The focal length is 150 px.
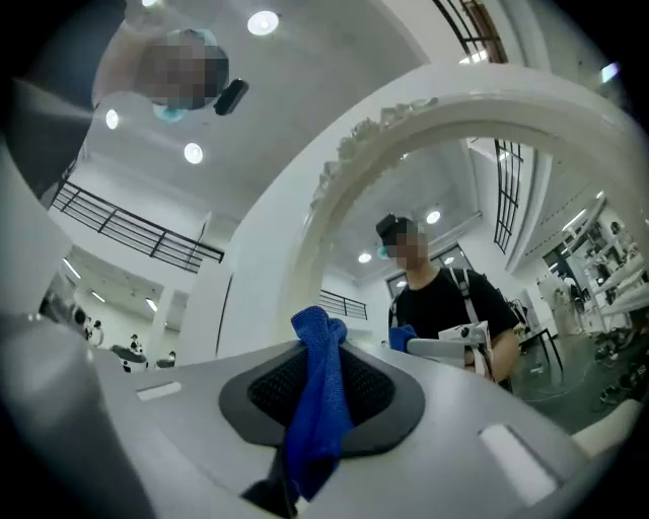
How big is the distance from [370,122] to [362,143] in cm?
4.7

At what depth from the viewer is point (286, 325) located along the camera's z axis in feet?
0.771

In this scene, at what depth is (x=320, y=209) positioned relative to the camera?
292mm

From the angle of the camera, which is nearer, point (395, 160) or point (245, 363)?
point (245, 363)

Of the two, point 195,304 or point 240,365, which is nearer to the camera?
point 240,365

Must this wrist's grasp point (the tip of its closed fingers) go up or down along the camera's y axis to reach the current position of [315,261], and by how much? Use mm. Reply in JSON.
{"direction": "up", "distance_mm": 56}

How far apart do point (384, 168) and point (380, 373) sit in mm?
335

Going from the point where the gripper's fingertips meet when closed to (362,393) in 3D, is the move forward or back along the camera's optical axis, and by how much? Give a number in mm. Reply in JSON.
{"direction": "back", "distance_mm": 34}

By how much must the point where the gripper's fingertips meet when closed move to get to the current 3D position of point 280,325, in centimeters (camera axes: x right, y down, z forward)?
(-6.5, 5.2, 13.3)

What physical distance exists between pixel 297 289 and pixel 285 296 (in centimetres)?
2.4

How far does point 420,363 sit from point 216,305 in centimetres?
123.5

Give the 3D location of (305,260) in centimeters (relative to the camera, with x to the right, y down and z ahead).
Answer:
(-3.3, -0.5, 28.2)

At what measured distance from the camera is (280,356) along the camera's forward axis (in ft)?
0.253

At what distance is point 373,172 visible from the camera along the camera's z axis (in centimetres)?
27.8

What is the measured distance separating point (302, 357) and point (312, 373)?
1.4 centimetres

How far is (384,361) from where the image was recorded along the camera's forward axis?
72 mm

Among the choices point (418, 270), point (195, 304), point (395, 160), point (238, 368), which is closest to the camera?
point (238, 368)

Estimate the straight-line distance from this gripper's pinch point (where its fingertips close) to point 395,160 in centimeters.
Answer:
32.9

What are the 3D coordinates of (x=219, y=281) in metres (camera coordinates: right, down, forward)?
(-0.788, 0.142, 1.031)

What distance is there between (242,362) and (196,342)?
45.66 inches

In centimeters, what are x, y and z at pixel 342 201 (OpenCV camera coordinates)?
(3.8, -12.5, 29.7)

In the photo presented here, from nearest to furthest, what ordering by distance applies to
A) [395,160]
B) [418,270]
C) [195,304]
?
[395,160] < [418,270] < [195,304]

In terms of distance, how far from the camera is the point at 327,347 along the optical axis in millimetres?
94

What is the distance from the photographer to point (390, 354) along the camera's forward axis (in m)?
0.080

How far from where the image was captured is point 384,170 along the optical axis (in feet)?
0.903

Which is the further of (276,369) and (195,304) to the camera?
(195,304)

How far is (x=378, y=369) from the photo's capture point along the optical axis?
0.216ft
